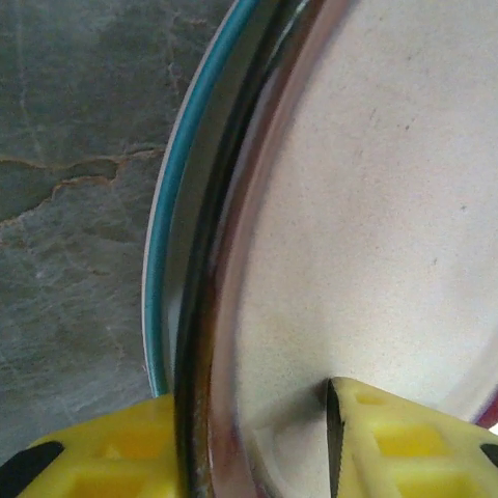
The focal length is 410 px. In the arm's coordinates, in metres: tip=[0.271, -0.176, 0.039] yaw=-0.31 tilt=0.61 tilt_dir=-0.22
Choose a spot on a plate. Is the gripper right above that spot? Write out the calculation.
Plate: pixel (397, 227)
Where the gripper would land: (254, 383)
Gap right in the picture ≈ 0.056 m
Gap up in the picture ≈ 0.025 m
Picture right, in the arm's axes = (cos(yaw), sin(yaw)) = (cos(-0.31), sin(-0.31)) = (0.952, -0.305)
Picture up, in the arm's axes = (-sin(yaw), cos(yaw)) = (0.305, 0.952)
Move = gap right × picture right + gap up × picture up = 0.056 × (0.952, -0.305) + 0.025 × (0.305, 0.952) = (0.061, 0.007) m
Target = tip + move = (0.271, -0.176) + (0.061, 0.007) = (0.332, -0.169) m
Length of the move = √(0.061² + 0.007²) = 0.061 m
Lined up (within 0.02 m)? 0.061 ≥ 0.02, so no
